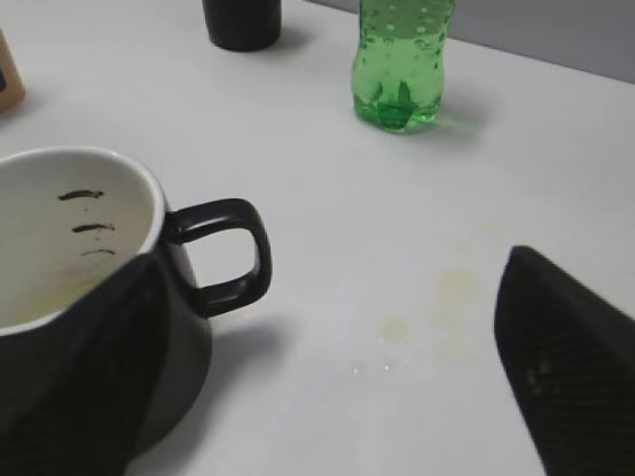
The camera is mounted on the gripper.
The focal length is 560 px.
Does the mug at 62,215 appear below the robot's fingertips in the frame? no
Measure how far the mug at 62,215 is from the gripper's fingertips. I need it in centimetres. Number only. 13.8
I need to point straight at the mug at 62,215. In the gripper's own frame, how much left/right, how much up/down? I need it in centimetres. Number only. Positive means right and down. [-10.1, 2.6]
